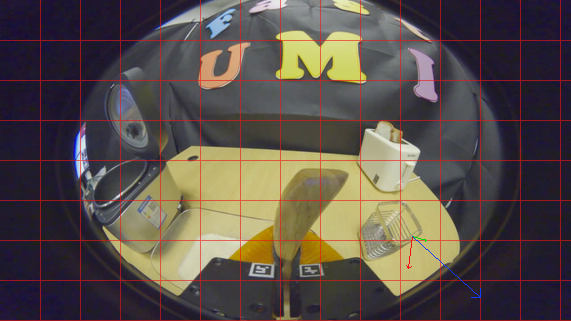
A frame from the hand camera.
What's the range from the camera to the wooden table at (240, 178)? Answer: 0.454 meters, roughly.
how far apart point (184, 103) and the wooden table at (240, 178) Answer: Straight line: 0.663 meters.
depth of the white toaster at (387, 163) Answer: Around 0.332 meters.
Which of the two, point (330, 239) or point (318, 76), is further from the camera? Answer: Point (318, 76) is further.
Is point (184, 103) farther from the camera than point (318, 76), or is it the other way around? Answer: The farther one is point (184, 103).
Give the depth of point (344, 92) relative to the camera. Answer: The depth is 0.436 meters.
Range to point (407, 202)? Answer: Looks like 0.323 meters.
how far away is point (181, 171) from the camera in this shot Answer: About 0.483 meters from the camera.
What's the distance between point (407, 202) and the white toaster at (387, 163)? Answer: Estimated: 0.166 meters.
